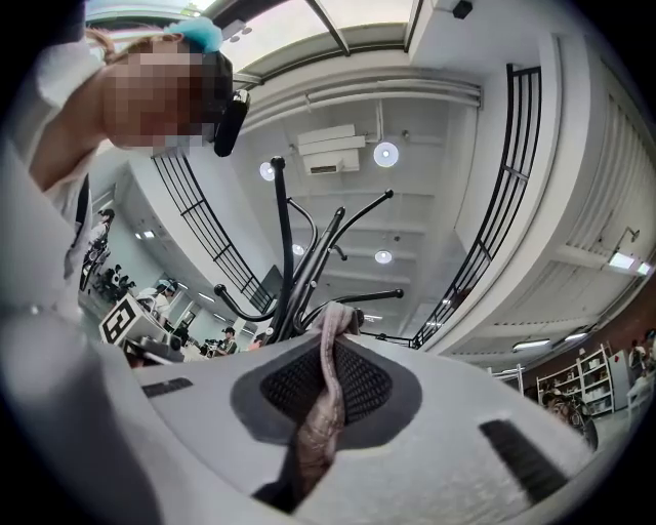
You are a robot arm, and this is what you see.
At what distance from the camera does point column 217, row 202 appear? 387.3 centimetres.
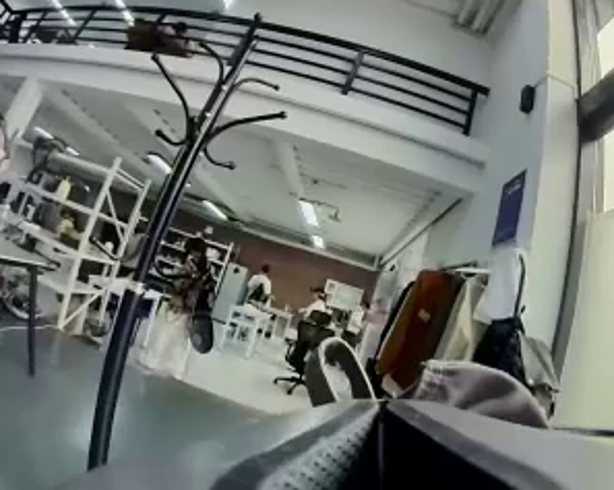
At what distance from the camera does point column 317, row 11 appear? 335.5 centimetres.
